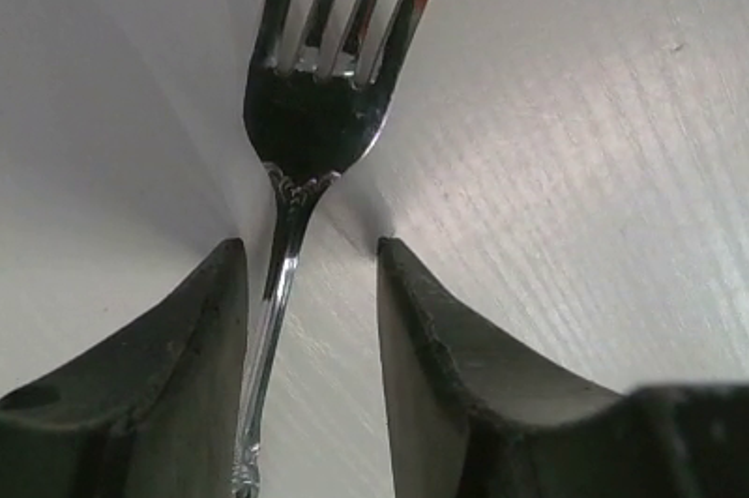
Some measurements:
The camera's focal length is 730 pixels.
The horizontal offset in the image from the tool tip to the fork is 2 millimeters right.
